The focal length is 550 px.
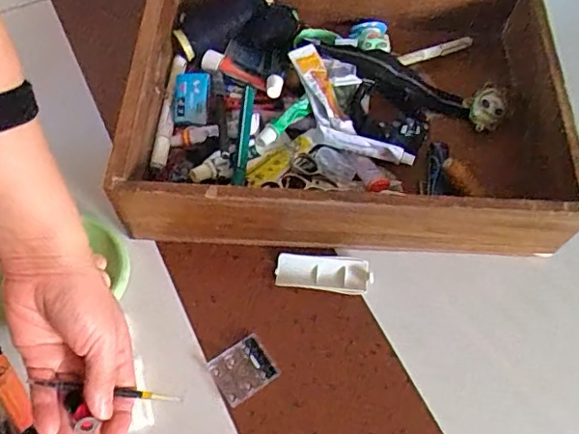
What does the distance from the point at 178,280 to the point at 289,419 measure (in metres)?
0.16

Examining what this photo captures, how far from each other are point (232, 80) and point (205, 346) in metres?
0.28

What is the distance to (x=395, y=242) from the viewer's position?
52.2 centimetres

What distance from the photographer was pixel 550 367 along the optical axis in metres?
0.49

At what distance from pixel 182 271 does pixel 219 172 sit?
3.96 inches

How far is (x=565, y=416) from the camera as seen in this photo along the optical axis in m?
0.47

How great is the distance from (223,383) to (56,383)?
0.14 metres

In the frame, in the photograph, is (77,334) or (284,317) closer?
(77,334)

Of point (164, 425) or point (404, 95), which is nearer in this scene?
point (164, 425)

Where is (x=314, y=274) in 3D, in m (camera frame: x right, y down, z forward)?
(0.023, 0.054, 0.520)

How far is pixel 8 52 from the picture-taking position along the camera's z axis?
1.059ft

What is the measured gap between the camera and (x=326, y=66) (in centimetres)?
58.2

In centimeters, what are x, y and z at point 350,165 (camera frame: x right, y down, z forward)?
(6.0, -5.1, 54.1)

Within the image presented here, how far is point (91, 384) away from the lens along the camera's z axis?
1.210 feet

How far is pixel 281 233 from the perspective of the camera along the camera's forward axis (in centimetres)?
50.9

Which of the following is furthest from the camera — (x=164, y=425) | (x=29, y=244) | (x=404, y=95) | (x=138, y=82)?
(x=404, y=95)

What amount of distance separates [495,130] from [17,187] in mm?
465

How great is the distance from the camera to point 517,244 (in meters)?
0.52

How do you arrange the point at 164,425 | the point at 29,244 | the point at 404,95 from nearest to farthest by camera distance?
the point at 29,244
the point at 164,425
the point at 404,95

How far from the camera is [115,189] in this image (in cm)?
45.0

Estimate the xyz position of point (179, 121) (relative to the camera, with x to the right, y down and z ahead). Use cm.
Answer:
(-11.1, -9.7, 55.6)

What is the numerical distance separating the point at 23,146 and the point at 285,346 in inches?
10.67

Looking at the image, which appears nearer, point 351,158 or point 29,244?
point 29,244
